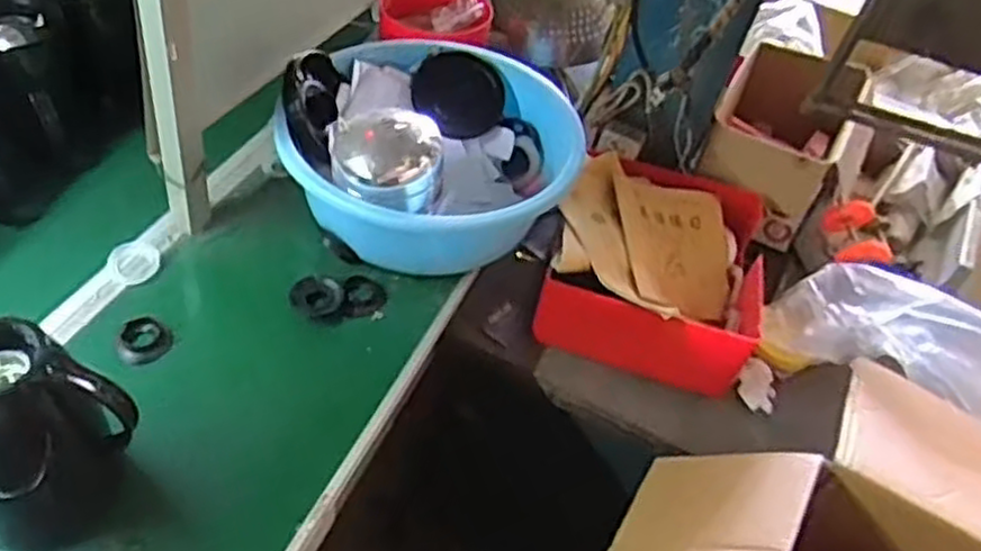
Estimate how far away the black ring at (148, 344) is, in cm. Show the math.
Edge pixels: (116, 340), (173, 340)
True size ≈ 6.5 cm
Size in pixels = 173 - 116 = 57 px
Focal length ≈ 800 px
Depth = focal length × true size / size in pixels = 800 × 6.5 / 57 = 91.2 cm
